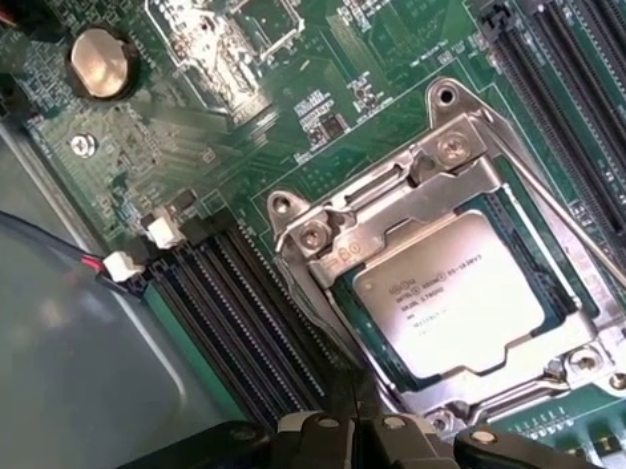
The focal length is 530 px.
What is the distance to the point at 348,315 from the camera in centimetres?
16.3

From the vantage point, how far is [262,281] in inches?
6.57

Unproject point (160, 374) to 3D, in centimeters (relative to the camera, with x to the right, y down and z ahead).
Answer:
(-5.2, 4.7, 17.6)

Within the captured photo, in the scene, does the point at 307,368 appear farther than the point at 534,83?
Yes

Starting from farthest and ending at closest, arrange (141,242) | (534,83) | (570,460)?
(141,242) → (534,83) → (570,460)

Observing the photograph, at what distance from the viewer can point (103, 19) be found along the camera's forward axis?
161 millimetres

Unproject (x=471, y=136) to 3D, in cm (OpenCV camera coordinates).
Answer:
(4.1, -2.6, 13.7)

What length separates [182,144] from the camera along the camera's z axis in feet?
0.54

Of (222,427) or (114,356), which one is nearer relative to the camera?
(222,427)

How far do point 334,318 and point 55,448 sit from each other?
8.5 cm

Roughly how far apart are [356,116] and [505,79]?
40 mm

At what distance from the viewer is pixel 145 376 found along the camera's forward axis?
0.557 ft

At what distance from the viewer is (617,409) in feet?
0.50

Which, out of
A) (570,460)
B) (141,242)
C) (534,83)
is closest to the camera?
(570,460)

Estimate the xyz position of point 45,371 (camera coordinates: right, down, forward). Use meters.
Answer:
(-0.073, 0.037, 0.140)

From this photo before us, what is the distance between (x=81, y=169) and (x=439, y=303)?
125 millimetres

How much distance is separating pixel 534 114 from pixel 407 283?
56 mm

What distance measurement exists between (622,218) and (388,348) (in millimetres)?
74

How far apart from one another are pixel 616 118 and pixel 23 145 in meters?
0.18

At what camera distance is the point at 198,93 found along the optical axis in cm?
15.9

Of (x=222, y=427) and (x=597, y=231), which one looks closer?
(x=222, y=427)

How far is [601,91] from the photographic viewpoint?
12.8 centimetres

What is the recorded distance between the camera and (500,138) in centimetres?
13.1
